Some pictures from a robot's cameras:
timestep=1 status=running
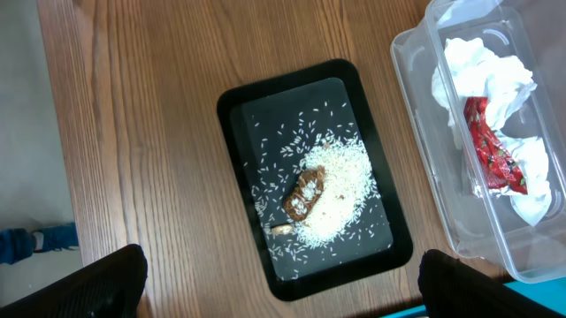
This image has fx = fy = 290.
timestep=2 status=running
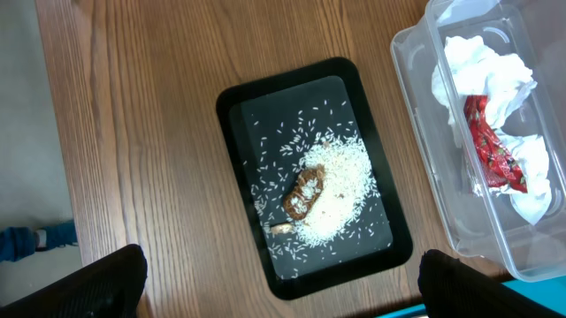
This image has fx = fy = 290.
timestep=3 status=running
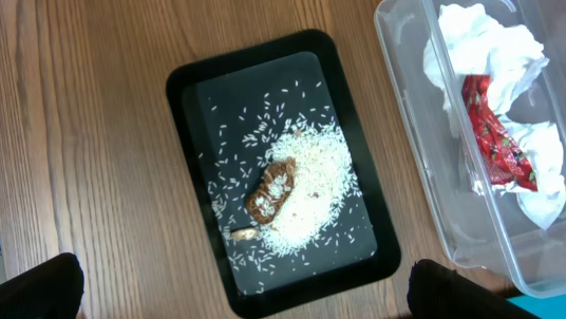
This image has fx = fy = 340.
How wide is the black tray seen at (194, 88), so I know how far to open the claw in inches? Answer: 8 in.
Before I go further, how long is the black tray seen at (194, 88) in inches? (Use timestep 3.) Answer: 11 in.
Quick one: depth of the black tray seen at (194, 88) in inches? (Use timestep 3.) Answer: 16 in.
